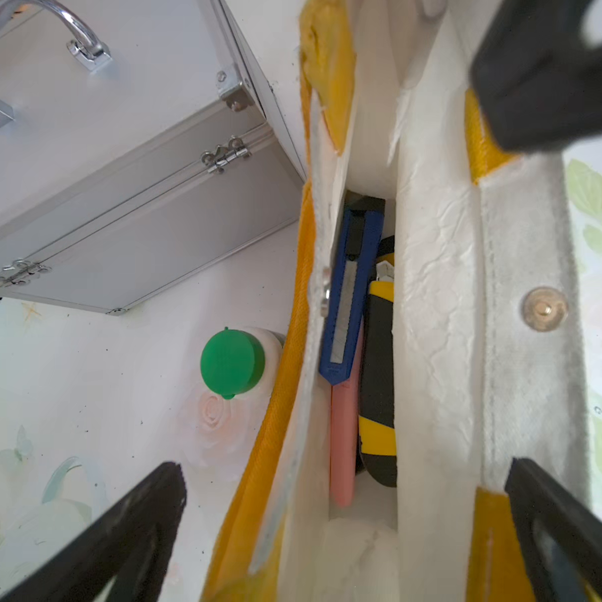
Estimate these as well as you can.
Q: Right or left: which way to slide the gripper toward the green cap at 232,365? Tell me briefly.
A: For the green cap at 232,365, it's left.
Q: Is the silver metal case at 60,172 beyond where the jaws end up after a 0.08 meters advance along their pointing direction?
A: yes
Q: What advance is still needed to bring the fingertips level with the blue art knife at 350,291 in m? Round it. Tell me briefly.
A: 0.15 meters forward.
